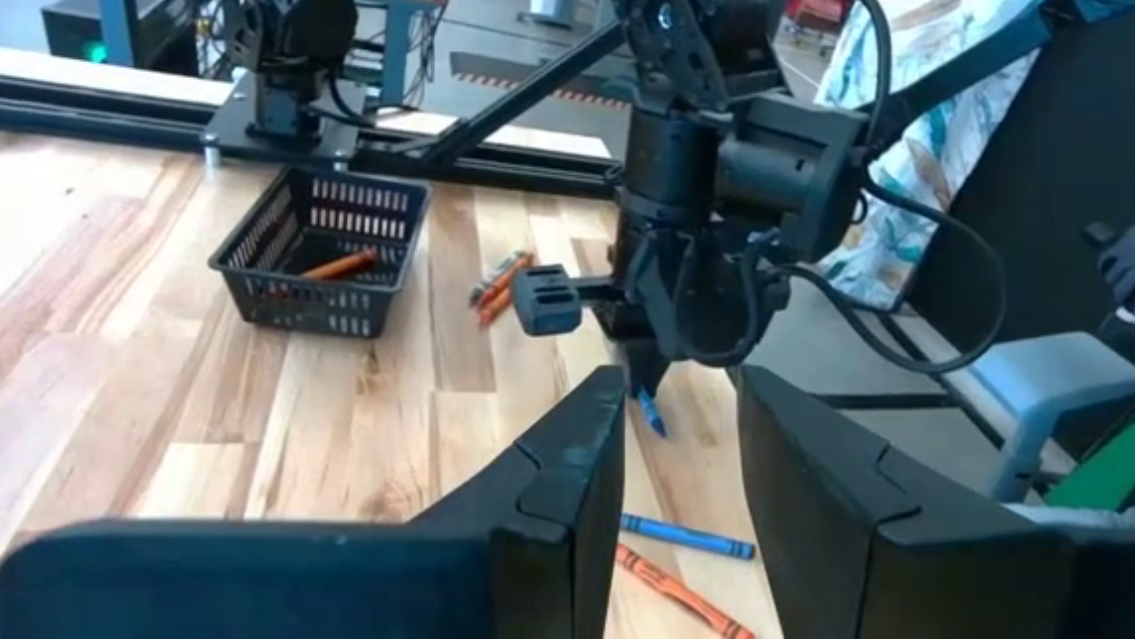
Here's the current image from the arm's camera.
In this photo, the way the blue crayon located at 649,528 must go, left or right, to reach the black basket located at 328,215 is left.
The vertical direction in the picture that takes the blue crayon to the black basket located at 328,215 is up.
